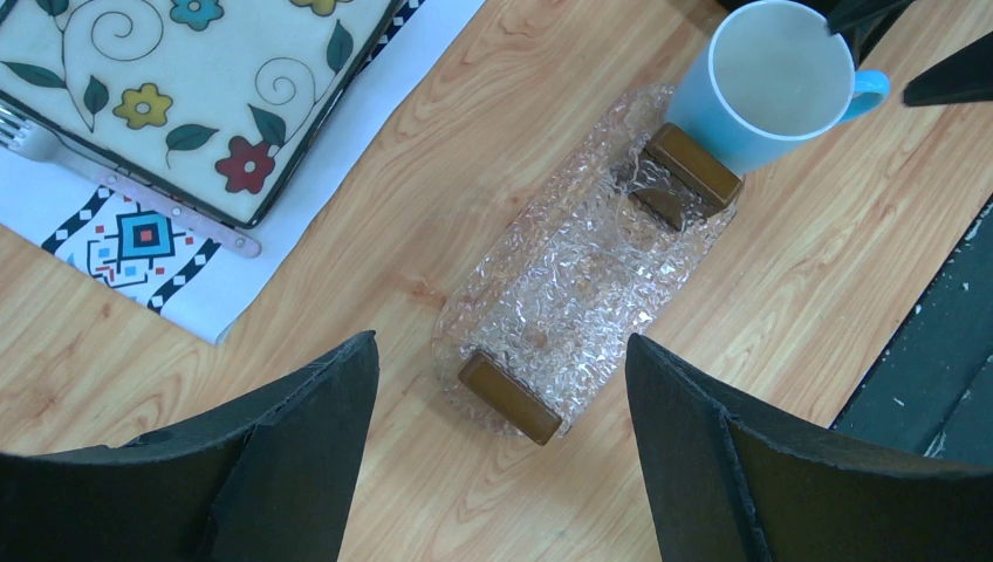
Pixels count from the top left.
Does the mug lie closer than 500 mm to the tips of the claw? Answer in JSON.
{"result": true}

